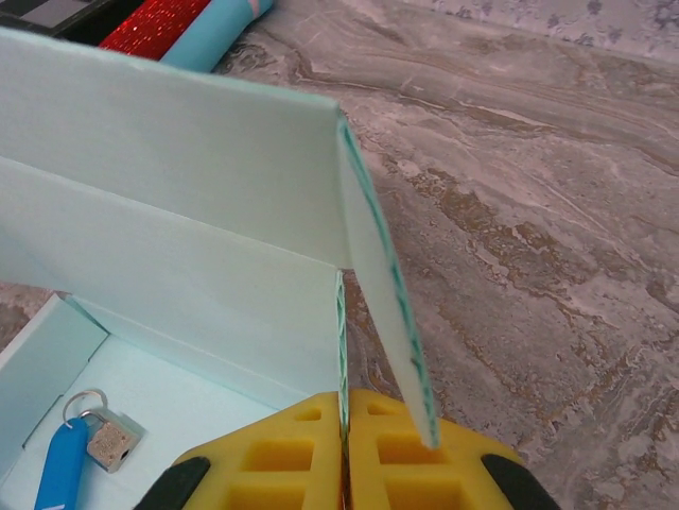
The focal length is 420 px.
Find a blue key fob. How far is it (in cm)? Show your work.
Pixel: (59, 482)
Endpoints: (46, 461), (82, 468)
Size in the image = √((82 − 46)² + (468 − 461)²) = 37 px
Physical size ≈ 1.6 cm
Depth = focal length × physical size / size in the image = 420 × 1.6 / 37 = 18.2 cm
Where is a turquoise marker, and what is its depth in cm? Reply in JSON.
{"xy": [208, 37], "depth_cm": 33.4}
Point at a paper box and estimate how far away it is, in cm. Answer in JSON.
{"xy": [196, 206], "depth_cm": 8.6}
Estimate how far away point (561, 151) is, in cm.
28.3
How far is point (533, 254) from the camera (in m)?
0.240
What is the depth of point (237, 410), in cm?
19.7
